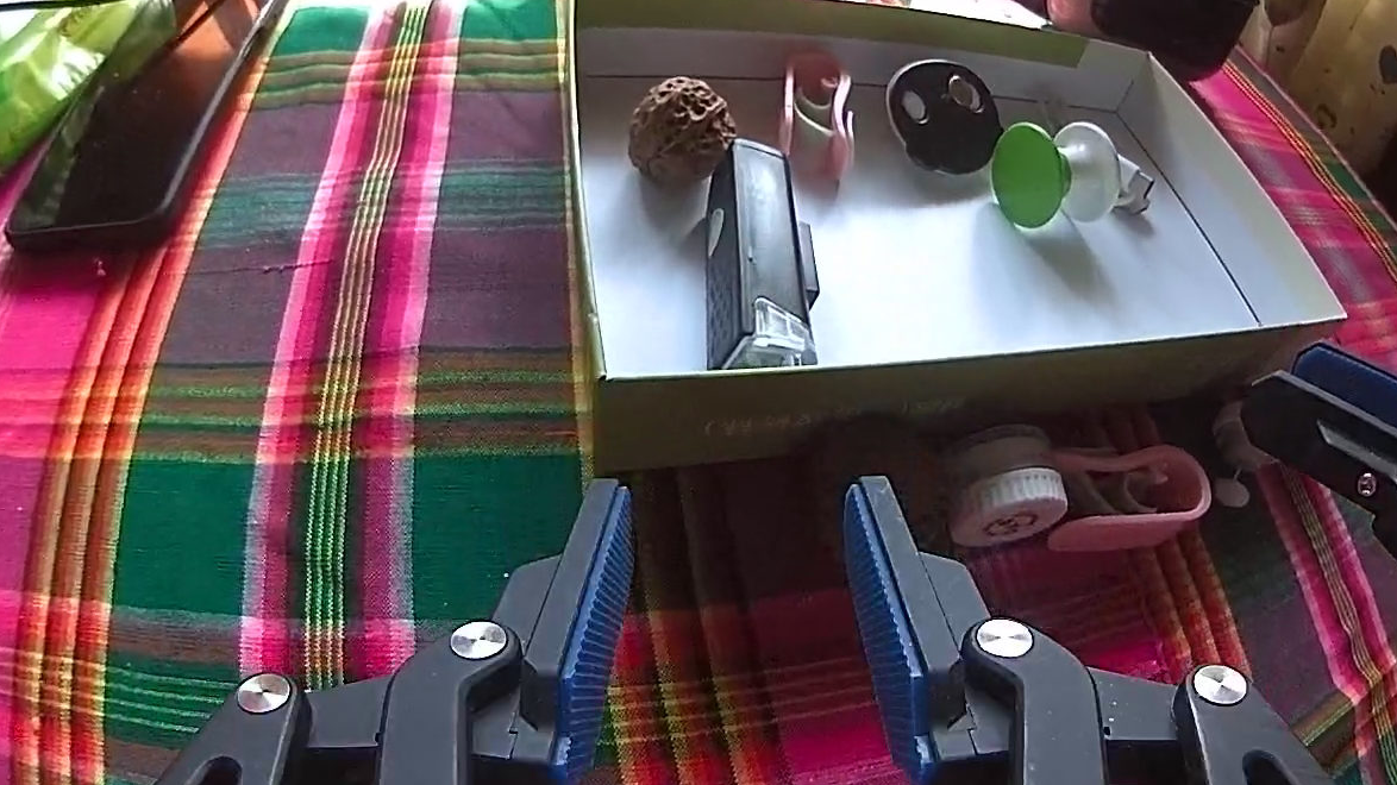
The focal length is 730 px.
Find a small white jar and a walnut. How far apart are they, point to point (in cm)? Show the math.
Small white jar: at (1006, 497), depth ≈ 13.8 cm
Walnut: at (681, 129), depth ≈ 18.8 cm
Gap across the image ≈ 11.0 cm
Depth gap = 18.8 − 13.8 = 5.0 cm
Straight-line distance = √(gap across the image² + depth gap²) = √(11.0² + 5.0²) = 12.1 cm
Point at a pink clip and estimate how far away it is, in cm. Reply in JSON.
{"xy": [1136, 509], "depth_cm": 15.5}
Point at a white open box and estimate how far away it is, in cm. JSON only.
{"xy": [1181, 108], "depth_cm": 25.3}
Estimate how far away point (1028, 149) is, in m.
0.21
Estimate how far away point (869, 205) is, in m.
0.22
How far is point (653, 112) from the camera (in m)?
0.19
